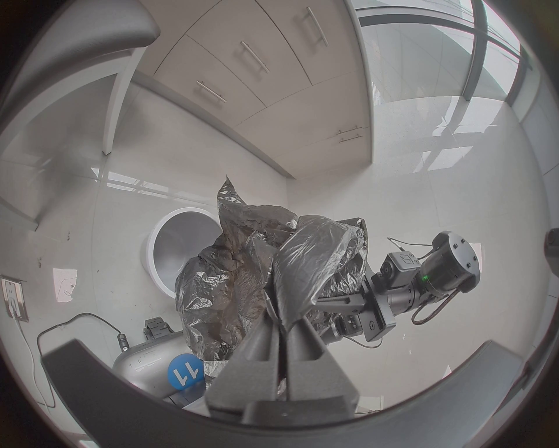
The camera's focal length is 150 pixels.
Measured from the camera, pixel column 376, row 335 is 12.5cm away.
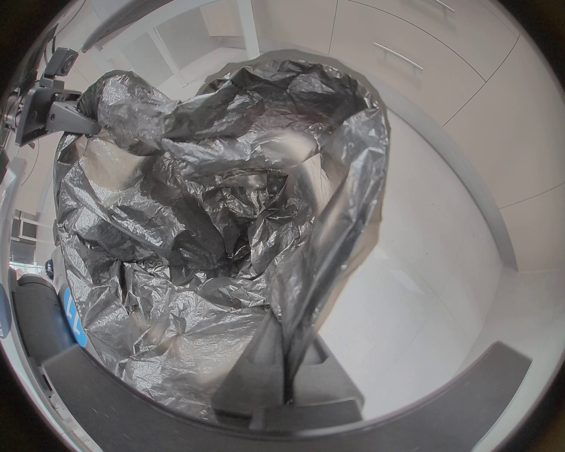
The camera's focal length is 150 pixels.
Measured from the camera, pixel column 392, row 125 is 39.2cm away.
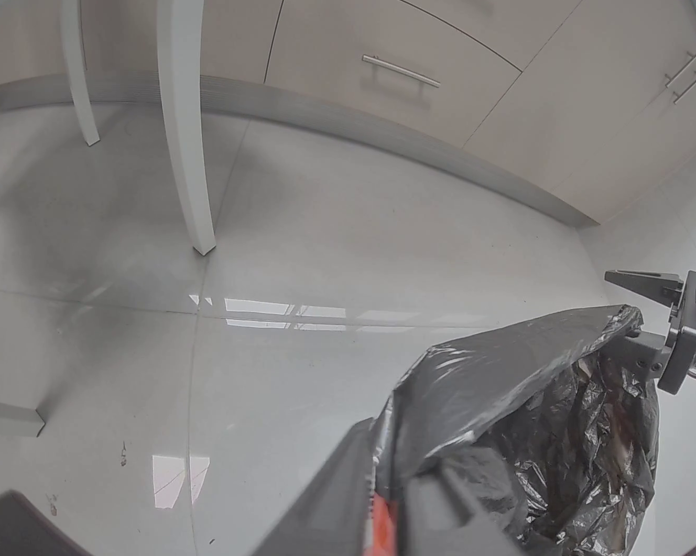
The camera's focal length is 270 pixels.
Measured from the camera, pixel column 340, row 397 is 34.1cm away.
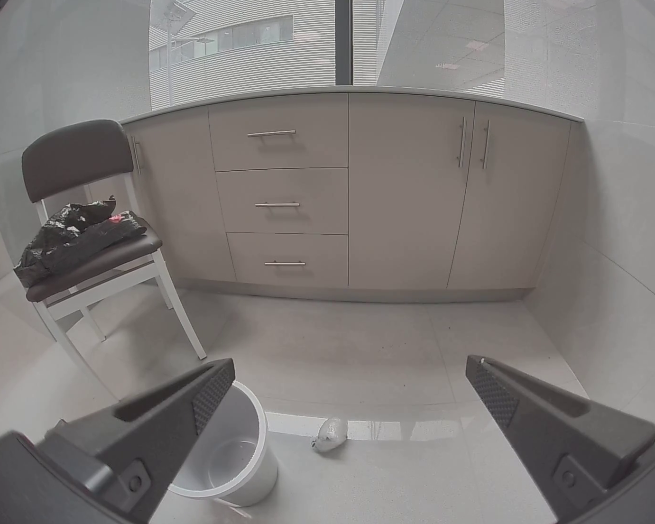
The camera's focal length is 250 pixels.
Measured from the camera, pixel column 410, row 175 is 67.4cm away.
